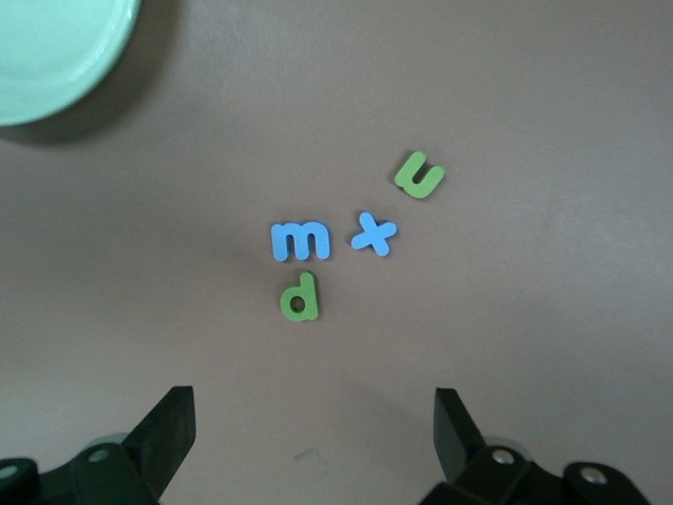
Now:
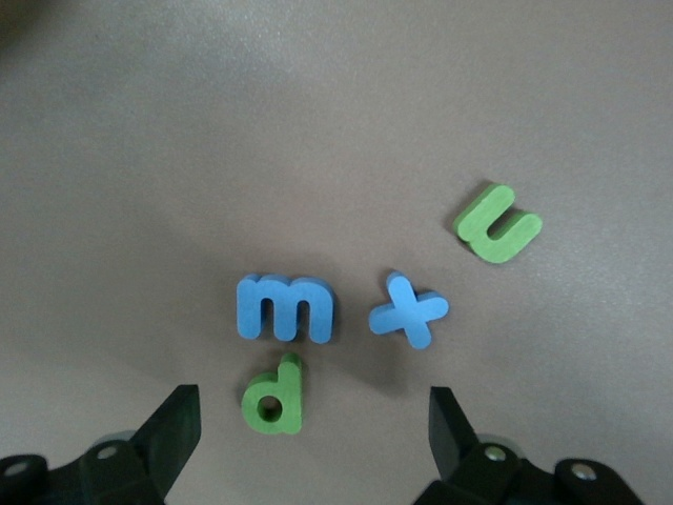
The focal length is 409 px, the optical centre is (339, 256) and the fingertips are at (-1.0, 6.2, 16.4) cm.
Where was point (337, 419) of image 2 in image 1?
[340, 307]
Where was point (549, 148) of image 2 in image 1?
[442, 125]
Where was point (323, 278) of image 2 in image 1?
[321, 219]
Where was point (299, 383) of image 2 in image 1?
[313, 286]
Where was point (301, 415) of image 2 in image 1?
[317, 306]
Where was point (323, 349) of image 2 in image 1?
[325, 262]
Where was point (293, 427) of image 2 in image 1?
[313, 315]
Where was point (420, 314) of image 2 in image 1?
[380, 234]
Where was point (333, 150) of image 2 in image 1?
[319, 143]
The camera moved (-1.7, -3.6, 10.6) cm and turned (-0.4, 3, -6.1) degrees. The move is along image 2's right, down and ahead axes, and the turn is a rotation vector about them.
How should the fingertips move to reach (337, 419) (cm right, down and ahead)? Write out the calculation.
Same point in image 1: (340, 307)
Lens distortion: small
Corrected for the turn = (340, 307) rotated by (0.4, -3, 6.1) degrees = (313, 303)
Disparity in y = 303 - 419 = -116 px
Pixels from centre = 303 - 256 = 47 px
Depth = (focal length * move down - pixels from centre * move ahead) / disparity = (409 * (-3.6) - 47 * 10.6) / (-116) = (-1472.4 - 498.2) / (-116) = -1970.6 / (-116) = 17.0 cm
Right of the camera = (x - centre x) * depth / focal length = (337 - 339) * 17.0 / 409 = -0.1 cm
Down from the camera = (y - centre y) * depth / focal length = (419 - 256) * 17.0 / 409 = 6.8 cm
From the fingertips = (right, down, depth) - fingertips = (-0.1, 6.8, 17.0) - (-1.0, 6.2, 16.4) = (0.9, 0.6, 0.6) cm
Between the fingers? maybe
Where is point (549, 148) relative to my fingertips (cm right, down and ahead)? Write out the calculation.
Same point in image 1: (442, 125)
Lens distortion: small
Corrected for the turn = (442, 125) rotated by (0.4, -3, 6.1) degrees = (433, 134)
Disparity in x = 433 - 549 = -116 px
Pixels from centre = 433 - 339 = 94 px
Depth = (focal length * move right - pixels from centre * move ahead) / disparity = (409 * (-1.7) - 94 * 10.6) / (-116) = (-695.3 - 996.4) / (-116) = -1691.7 / (-116) = 14.6 cm
Right of the camera = (x - centre x) * depth / focal length = (549 - 339) * 14.6 / 409 = 7.5 cm
Down from the camera = (y - centre y) * depth / focal length = (148 - 256) * 14.6 / 409 = -3.9 cm
From the fingertips = (right, down, depth) - fingertips = (7.5, -3.9, 14.6) - (-1.0, 6.2, 16.4) = (8.5, -10.1, -1.8) cm
Between the fingers? no
